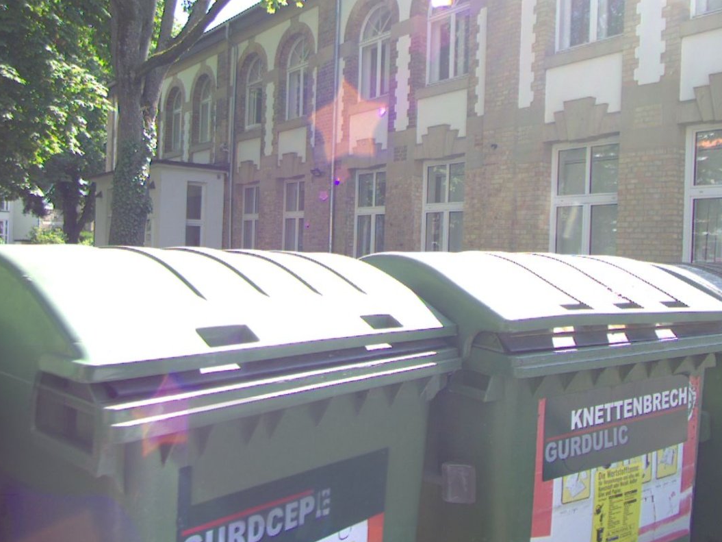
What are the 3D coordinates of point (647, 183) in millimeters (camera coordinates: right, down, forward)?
(3966, -1185, 9932)

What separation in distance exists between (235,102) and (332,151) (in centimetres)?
501

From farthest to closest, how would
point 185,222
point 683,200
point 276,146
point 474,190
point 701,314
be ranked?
point 185,222 > point 276,146 > point 474,190 > point 683,200 > point 701,314

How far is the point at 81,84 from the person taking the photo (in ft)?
44.8

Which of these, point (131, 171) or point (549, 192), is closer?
point (131, 171)

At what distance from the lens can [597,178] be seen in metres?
11.3

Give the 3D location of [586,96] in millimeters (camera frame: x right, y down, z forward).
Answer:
(3376, -2542, 10563)

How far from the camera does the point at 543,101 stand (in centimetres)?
1123

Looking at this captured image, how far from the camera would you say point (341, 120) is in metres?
15.1

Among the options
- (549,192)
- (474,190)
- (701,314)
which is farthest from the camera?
(474,190)

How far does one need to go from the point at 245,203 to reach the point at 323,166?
14.9 feet

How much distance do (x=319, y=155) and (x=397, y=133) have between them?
2.50 meters

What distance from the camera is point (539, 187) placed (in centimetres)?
1136

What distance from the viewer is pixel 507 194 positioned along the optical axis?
11.6 meters

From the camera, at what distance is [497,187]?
461 inches

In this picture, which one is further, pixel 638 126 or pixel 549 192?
pixel 549 192

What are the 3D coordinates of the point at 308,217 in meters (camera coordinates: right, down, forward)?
(-1.25, -1.21, 15.80)

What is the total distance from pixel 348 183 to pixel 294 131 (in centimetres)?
245

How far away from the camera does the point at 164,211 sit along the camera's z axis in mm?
18061

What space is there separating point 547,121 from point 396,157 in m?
3.46

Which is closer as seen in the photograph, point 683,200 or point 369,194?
point 683,200

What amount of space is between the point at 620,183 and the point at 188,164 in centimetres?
1201

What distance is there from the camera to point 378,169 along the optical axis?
15137 mm
